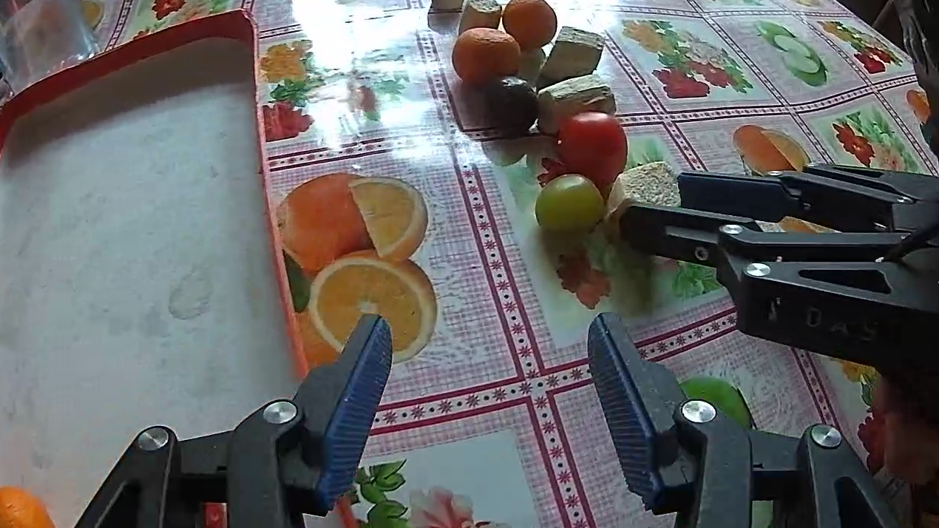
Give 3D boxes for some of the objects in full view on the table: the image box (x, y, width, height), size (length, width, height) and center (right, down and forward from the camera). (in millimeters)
1. dark purple round fruit: [486, 77, 52, 57]; [23, 18, 21]; [21, -75, 211] mm

